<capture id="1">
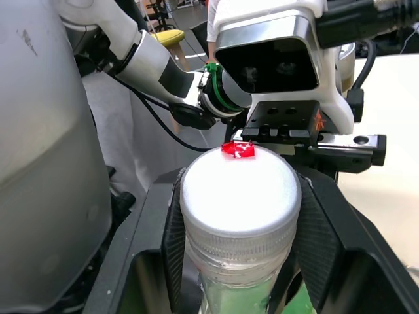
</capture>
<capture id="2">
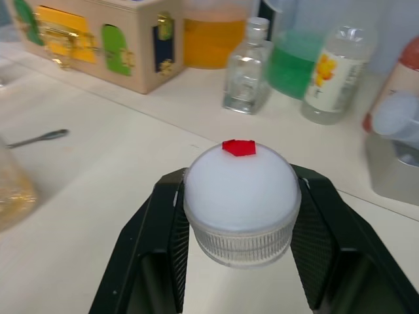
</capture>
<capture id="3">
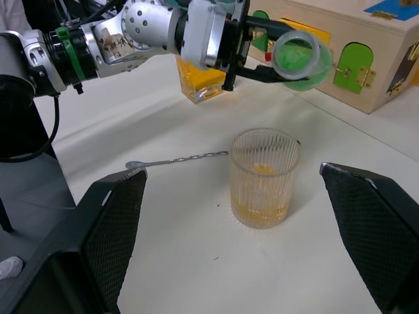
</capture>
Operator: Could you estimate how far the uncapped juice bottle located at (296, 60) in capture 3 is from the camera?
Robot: about 23.2 centimeters
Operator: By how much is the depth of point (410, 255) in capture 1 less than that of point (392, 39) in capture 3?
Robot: 10.4 centimeters
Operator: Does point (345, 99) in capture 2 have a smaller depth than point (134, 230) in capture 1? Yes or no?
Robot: no
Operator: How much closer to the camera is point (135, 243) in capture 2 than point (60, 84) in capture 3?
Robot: 22.5 centimeters
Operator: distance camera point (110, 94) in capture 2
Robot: about 40.7 centimeters
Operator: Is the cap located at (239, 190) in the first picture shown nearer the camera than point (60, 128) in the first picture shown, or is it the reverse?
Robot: the cap located at (239, 190) in the first picture shown
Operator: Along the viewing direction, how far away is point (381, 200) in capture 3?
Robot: about 6.8 centimeters
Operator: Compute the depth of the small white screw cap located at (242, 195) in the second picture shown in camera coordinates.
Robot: about 7.1 centimeters
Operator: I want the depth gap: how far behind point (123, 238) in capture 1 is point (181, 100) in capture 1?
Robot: about 26.9 centimeters
